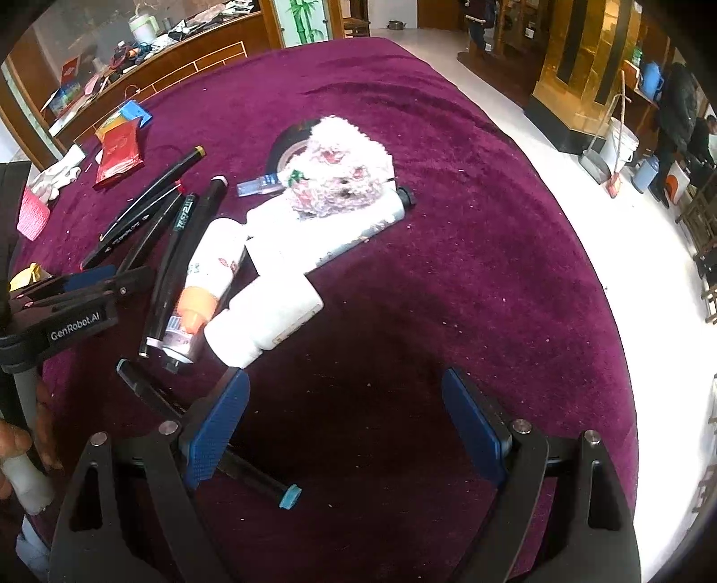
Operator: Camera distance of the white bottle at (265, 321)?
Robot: about 127 millimetres
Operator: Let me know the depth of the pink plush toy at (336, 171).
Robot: about 121 millimetres
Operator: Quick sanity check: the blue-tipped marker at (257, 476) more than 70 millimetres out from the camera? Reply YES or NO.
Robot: YES
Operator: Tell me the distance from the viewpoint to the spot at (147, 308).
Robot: about 171 millimetres
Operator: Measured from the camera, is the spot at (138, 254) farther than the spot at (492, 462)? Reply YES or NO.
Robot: YES
